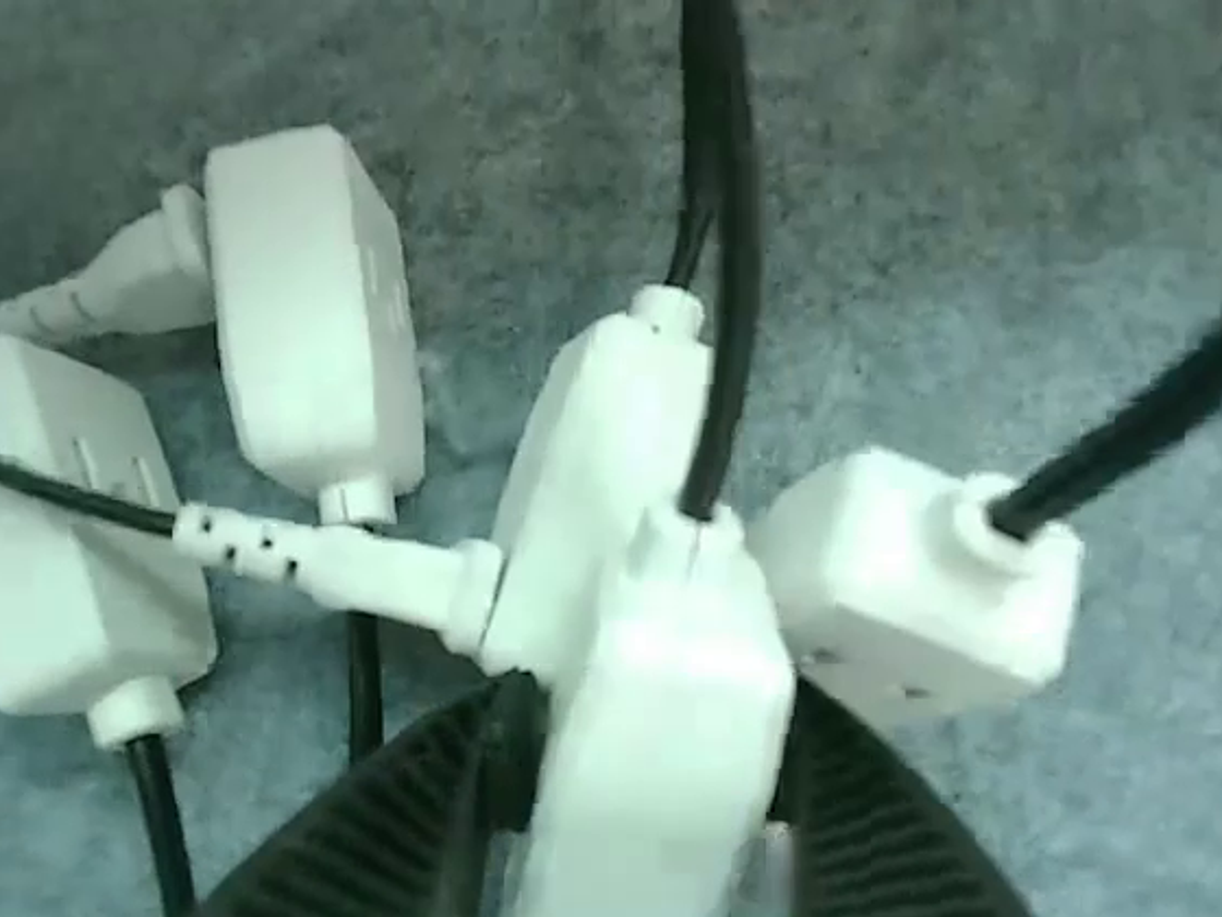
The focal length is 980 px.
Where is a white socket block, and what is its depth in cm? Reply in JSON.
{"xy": [317, 343], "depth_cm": 15.6}
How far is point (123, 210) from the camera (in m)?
0.196
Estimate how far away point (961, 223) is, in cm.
18.6
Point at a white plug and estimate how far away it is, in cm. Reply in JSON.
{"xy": [79, 616], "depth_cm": 15.2}
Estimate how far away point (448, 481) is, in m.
0.183
